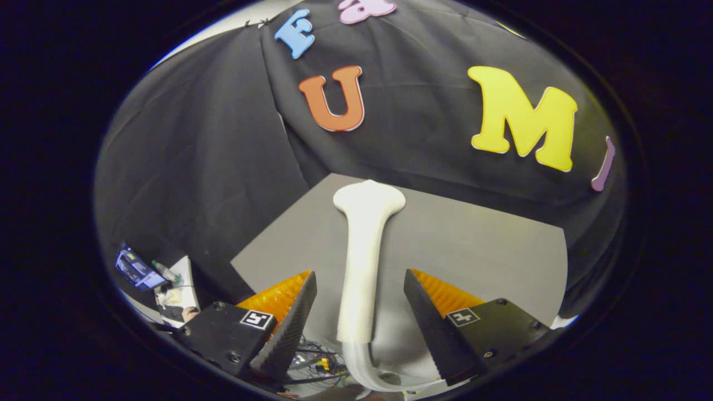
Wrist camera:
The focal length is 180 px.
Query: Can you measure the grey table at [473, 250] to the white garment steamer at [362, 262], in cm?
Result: 16 centimeters
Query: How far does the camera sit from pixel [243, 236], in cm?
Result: 77 centimeters
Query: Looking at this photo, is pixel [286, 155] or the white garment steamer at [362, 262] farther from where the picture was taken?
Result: Pixel [286, 155]
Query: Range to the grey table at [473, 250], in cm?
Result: 22 centimeters
